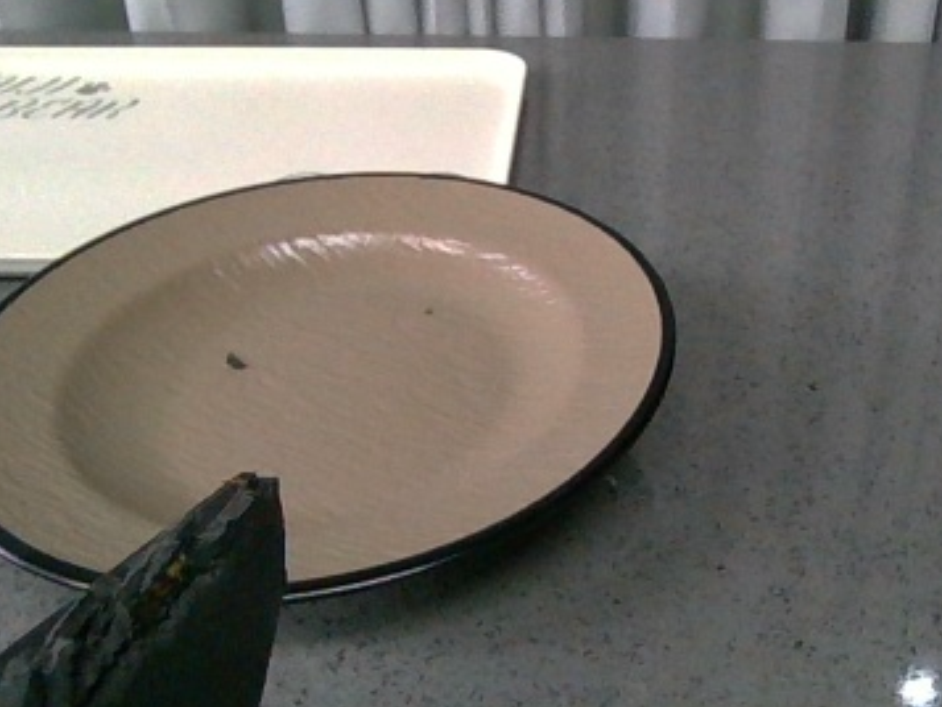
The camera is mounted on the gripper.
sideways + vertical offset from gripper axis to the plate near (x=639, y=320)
Right: 0.3 cm, then down: 11.6 cm.
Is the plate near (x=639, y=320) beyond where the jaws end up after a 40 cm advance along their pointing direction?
No.
